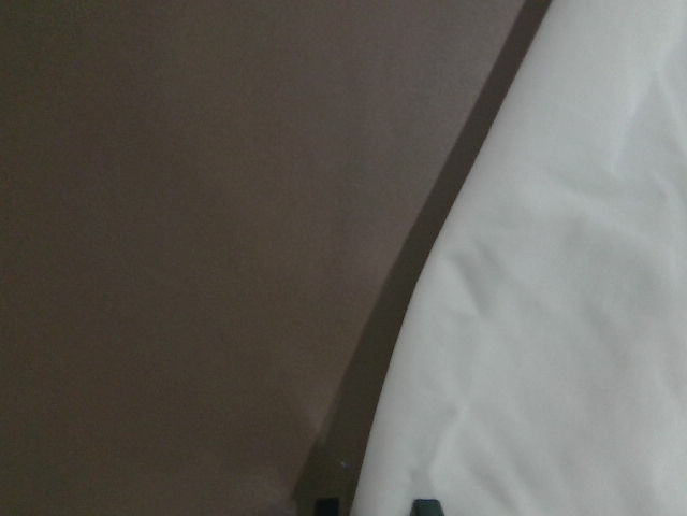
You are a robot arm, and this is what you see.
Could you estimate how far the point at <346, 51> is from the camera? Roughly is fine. The camera is 16 cm from the point at <346, 51>.
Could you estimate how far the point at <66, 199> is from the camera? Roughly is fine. The camera is 15 cm from the point at <66, 199>.
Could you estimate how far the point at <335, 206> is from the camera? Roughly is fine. The camera is 17 cm from the point at <335, 206>.
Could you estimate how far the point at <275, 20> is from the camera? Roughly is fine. The camera is 16 cm from the point at <275, 20>.
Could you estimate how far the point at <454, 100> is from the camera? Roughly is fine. The camera is 18 cm from the point at <454, 100>.
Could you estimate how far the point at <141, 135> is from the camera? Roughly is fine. The camera is 15 cm from the point at <141, 135>.
